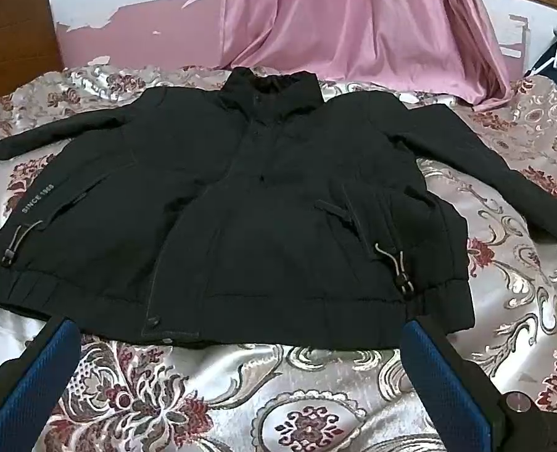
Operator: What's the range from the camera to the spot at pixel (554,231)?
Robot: 46.9 centimeters
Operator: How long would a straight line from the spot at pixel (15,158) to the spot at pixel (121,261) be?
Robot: 30.5 centimeters
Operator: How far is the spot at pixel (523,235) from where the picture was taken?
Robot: 40.7 centimeters
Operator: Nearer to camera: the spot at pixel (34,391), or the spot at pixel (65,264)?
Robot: the spot at pixel (34,391)
